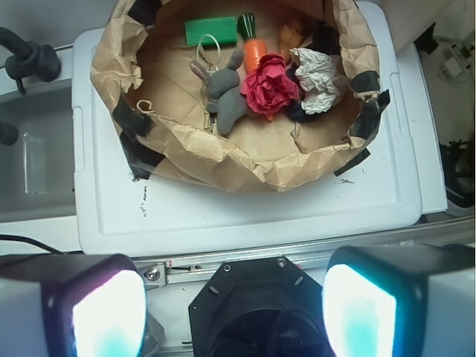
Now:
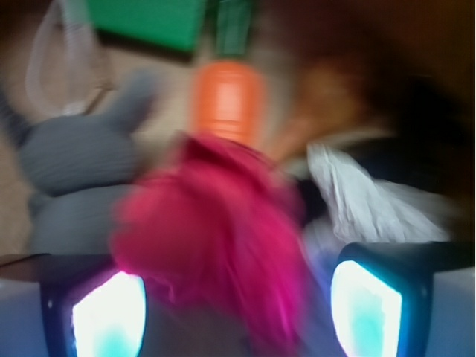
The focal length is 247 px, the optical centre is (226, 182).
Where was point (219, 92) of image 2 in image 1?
[253, 50]
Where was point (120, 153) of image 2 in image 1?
[235, 76]
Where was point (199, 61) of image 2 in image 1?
[238, 44]
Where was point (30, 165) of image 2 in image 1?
[213, 86]
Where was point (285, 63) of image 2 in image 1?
[270, 32]
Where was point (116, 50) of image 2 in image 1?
[206, 52]
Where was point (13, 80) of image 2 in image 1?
[173, 76]
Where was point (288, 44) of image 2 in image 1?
[268, 24]
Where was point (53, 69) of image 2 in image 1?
[186, 67]
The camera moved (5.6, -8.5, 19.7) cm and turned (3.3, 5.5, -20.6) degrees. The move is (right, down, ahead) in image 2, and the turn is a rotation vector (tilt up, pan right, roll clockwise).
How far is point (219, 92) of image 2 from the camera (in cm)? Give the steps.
In image 1: (253, 50)
Lens distortion: small
Without the rotation = (253, 50) rotated by (-3.3, -5.5, 20.6) degrees = (270, 82)
Disparity in x = 270 - 219 = 51 px
Pixels from centre = 270 - 226 = 44 px
Depth = (focal length * move right - pixels from centre * move ahead) / disparity = (247 * 5.6 - 44 * 19.7) / 51 = (1383.2 - 866.8) / 51 = 516.4 / 51 = 10.1 cm
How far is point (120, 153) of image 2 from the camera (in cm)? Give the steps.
In image 1: (235, 76)
Lens distortion: small
Without the rotation = (235, 76) rotated by (-3.3, -5.5, 20.6) degrees = (245, 98)
Disparity in x = 245 - 120 = 125 px
Pixels from centre = 245 - 226 = 19 px
Depth = (focal length * move right - pixels from centre * move ahead) / disparity = (247 * 5.6 - 19 * 19.7) / 125 = (1383.2 - 374.3) / 125 = 1008.9 / 125 = 8.1 cm
